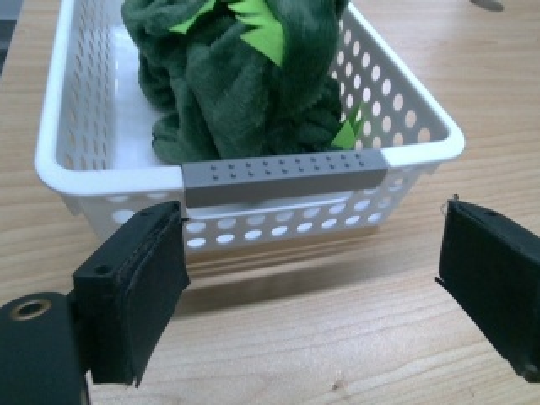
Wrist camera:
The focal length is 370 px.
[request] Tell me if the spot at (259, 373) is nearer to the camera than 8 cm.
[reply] no
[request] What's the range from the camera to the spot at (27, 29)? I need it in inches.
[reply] 11.9 in
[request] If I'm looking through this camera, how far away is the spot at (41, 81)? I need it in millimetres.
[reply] 264 mm
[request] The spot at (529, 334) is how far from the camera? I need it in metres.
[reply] 0.069 m
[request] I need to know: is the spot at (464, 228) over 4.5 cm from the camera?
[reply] yes
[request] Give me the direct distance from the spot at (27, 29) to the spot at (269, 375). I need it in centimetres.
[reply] 32.9 cm
